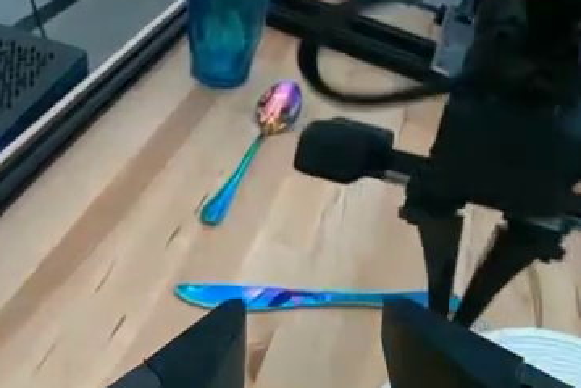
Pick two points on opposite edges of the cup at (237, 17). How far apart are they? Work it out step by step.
Physical span ≈ 7.4 cm
Opposite edges: (189, 17), (265, 17)
Apparent span = 265 - 189 = 76 px
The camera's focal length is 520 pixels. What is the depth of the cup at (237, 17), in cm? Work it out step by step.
Distance = focal length * physical span / apparent span = 520 * 7.4 / 76 = 50.6 cm
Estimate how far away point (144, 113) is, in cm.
50.3
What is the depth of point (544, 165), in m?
0.179
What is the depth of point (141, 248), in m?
0.403
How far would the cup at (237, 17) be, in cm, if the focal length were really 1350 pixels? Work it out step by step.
Distance = focal length * physical span / apparent span = 1350 * 7.4 / 76 = 131.4 cm
